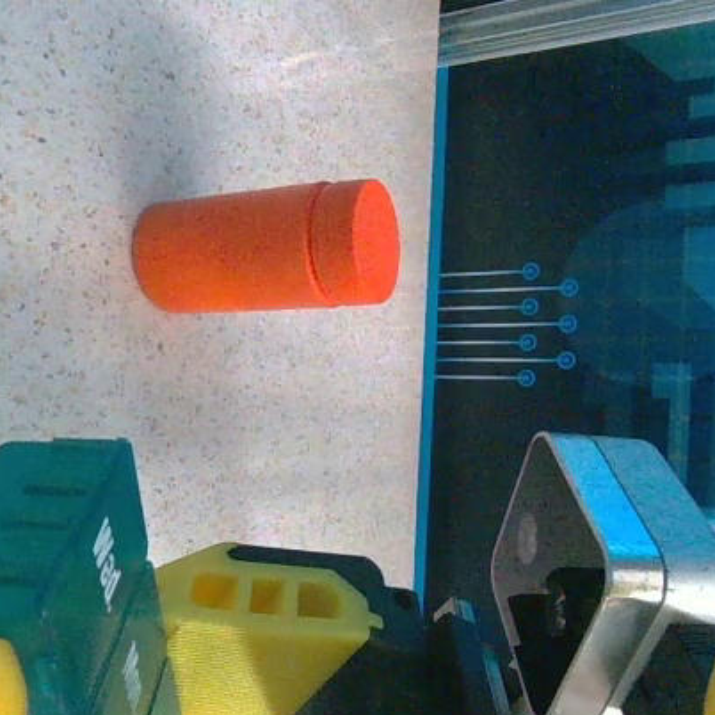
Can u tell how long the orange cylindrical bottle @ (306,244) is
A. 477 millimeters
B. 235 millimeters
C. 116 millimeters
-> C
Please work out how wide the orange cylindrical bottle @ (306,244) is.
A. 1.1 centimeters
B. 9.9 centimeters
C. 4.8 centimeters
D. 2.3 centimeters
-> C
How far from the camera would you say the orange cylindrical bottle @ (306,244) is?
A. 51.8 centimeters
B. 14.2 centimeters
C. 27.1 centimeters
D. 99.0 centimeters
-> C
